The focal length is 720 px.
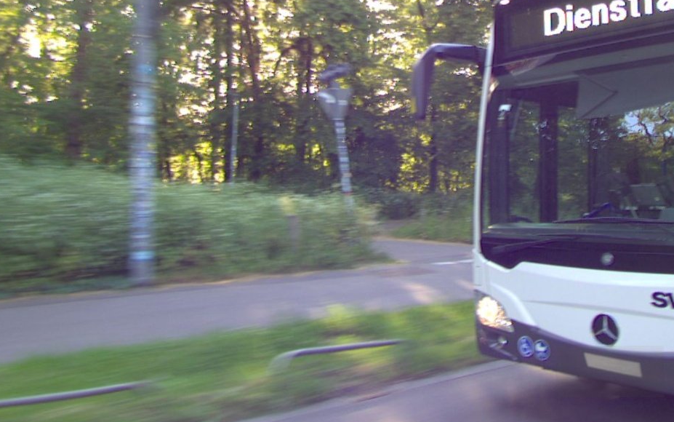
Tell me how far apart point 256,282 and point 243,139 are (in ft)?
60.2

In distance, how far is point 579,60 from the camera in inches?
193

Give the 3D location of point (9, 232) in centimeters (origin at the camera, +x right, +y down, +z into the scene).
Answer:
(-371, 23, 849)

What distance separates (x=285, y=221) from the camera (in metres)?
11.3

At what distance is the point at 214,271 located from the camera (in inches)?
397

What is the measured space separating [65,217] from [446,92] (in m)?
5.97

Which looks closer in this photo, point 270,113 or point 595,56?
point 595,56

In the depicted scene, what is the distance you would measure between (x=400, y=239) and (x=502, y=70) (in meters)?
12.5

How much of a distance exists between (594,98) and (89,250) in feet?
21.4

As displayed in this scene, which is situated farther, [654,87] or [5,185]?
[5,185]

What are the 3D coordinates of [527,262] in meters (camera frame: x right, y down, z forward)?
(1.38, 0.36, 5.15)

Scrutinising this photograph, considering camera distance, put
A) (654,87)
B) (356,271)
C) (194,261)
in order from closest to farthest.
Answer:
(654,87), (194,261), (356,271)

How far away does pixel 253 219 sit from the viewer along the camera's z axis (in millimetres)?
11429

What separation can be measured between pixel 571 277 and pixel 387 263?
7643mm

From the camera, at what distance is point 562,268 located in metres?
4.83

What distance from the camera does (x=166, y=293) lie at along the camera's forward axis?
8889 mm

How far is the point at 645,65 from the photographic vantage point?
4636 mm

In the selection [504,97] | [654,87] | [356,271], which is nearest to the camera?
[654,87]

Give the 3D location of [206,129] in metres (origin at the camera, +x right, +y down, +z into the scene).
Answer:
(-4.93, -3.00, 27.81)

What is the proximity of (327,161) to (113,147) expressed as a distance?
9.35 meters

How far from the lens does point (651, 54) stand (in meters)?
4.55

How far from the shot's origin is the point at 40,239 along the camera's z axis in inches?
347
